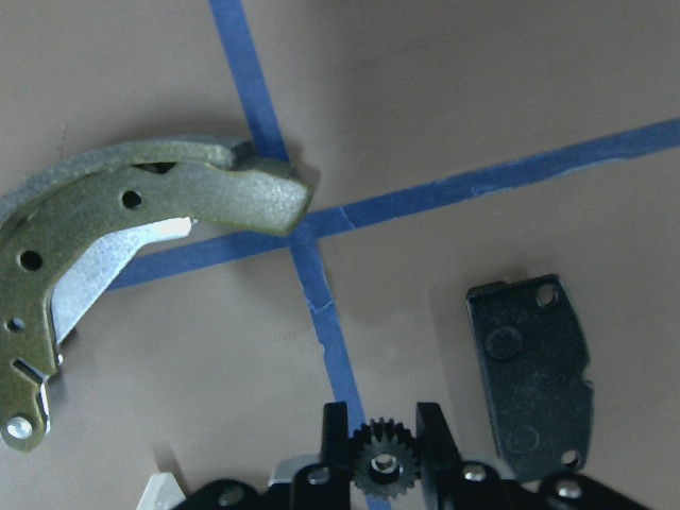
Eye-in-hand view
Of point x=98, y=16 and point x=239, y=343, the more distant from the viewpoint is point x=239, y=343.
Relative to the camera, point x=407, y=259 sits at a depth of 185 millimeters.
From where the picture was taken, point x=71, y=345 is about 193 millimeters away.
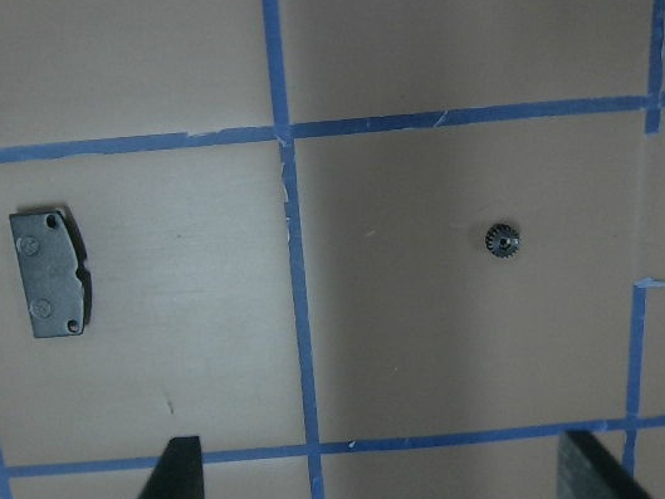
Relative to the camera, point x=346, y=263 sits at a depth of 407 millimeters.
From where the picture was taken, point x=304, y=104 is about 376 millimeters away.
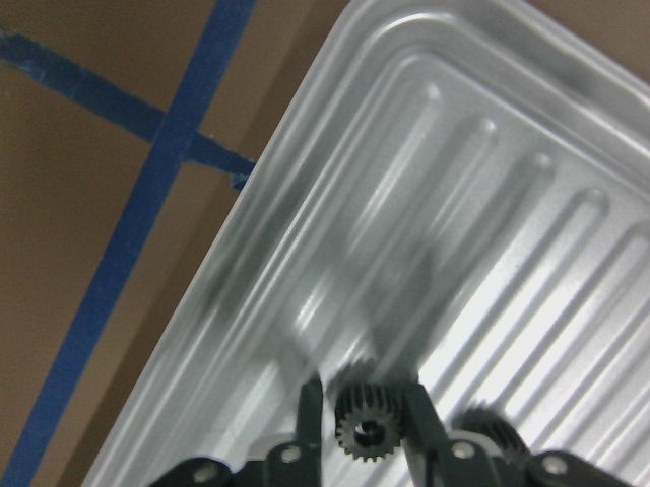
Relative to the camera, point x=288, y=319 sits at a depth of 148 millimeters.
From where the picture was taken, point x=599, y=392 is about 154 millimeters away.
